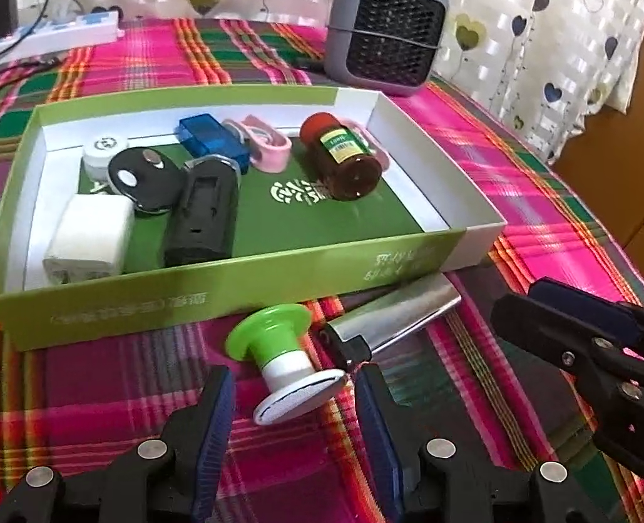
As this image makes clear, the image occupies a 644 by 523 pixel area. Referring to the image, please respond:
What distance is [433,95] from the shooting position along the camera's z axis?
0.423m

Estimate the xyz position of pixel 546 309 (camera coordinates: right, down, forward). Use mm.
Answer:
(82, 16, 122)

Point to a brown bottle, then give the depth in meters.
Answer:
(343, 156), 0.204 meters

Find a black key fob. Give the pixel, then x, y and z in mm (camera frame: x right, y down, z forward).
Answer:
(143, 171), at (-87, -45, 171)

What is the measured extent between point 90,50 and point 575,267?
508 mm

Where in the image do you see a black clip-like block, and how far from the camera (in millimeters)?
(203, 217), 156 millimeters

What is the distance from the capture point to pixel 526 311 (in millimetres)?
128

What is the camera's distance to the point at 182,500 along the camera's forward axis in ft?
0.206

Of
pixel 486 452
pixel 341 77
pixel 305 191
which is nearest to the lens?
pixel 486 452

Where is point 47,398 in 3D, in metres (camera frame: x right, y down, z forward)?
(-0.099, 0.050, 0.108)

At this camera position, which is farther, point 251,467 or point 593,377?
point 251,467

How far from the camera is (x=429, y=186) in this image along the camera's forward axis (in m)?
0.245

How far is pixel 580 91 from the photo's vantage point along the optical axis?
2.332 feet

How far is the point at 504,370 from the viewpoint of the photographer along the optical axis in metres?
0.172

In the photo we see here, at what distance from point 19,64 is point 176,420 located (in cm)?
42.4

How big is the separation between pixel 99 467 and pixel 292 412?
70 millimetres

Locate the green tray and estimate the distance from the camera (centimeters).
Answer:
(143, 308), 12.5 centimeters

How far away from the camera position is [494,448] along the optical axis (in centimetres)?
14.2

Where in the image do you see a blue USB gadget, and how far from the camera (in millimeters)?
(208, 140), 207 millimeters

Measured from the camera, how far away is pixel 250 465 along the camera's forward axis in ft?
0.383

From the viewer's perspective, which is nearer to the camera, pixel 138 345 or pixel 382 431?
pixel 382 431

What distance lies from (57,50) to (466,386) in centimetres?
48.8

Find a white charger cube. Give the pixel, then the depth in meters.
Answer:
[91,240], 0.133 meters
